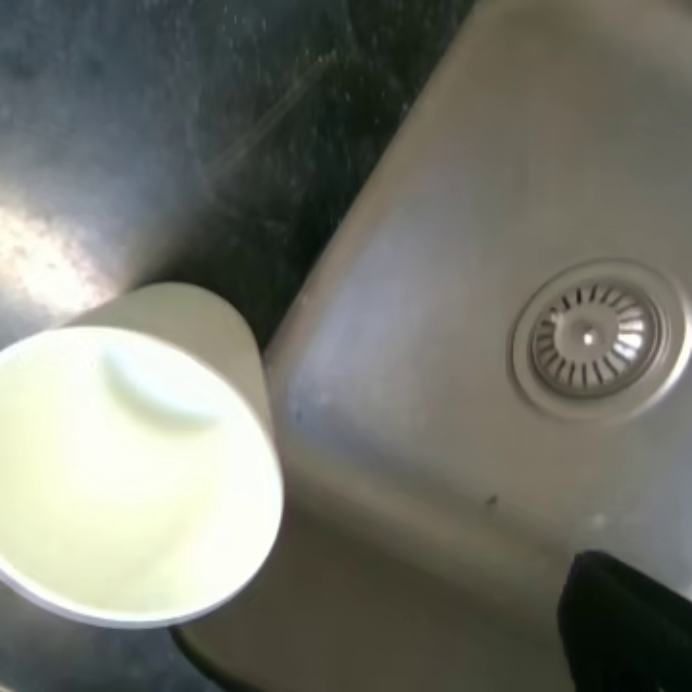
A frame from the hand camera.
[request] If the gripper were to line up with the drain at (x=602, y=339), would it shift left or right? Format: JSON
[reply] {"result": "right"}
[request] Would a 0.061 m advance of the TCP along its approach vector fall short of the drain at (x=602, y=339)? Format: JSON
[reply] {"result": true}
